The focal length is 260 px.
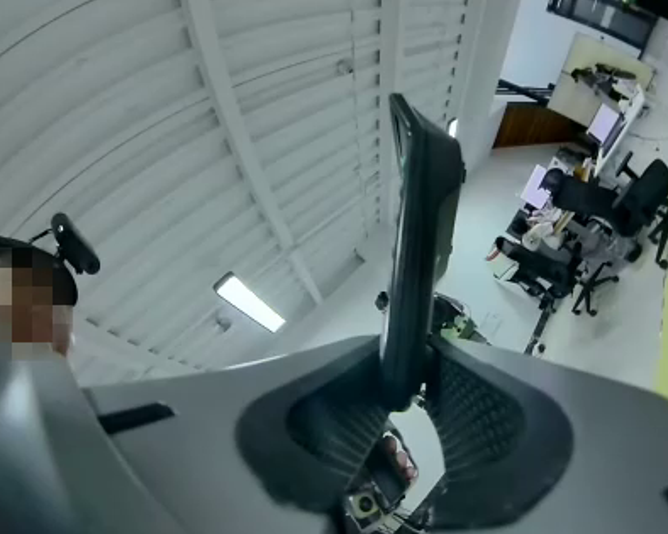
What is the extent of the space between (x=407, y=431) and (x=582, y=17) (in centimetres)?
974.1

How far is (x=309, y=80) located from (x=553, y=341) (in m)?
3.639

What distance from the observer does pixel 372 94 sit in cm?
214.5

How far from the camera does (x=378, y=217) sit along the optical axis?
391.3cm

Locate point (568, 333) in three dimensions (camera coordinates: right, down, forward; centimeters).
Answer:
(238.6, 82.9, 199.1)

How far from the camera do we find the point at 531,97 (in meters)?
3.875

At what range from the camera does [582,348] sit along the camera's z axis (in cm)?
160.1

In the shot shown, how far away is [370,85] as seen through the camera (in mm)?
2060

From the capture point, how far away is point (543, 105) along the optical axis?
369.4cm

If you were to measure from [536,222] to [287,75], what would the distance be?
9.263 feet

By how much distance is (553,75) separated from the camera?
3.997m

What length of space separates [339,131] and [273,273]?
66.60 inches

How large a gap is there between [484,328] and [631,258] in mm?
2028

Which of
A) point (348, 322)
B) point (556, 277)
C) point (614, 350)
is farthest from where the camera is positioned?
point (348, 322)

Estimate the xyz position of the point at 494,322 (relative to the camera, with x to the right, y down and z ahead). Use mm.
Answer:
(2103, 840, 3037)

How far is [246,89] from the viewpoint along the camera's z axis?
4.873ft

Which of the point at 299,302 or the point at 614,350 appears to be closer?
the point at 614,350

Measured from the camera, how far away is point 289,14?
123.4cm

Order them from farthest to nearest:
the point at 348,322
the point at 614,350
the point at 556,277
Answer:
the point at 348,322, the point at 556,277, the point at 614,350

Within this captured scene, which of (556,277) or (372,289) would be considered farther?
(372,289)

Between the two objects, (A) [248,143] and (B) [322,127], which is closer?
(A) [248,143]

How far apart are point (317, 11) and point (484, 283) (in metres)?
3.697

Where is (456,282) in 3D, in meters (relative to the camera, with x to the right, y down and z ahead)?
(1.732, 0.263, 3.411)
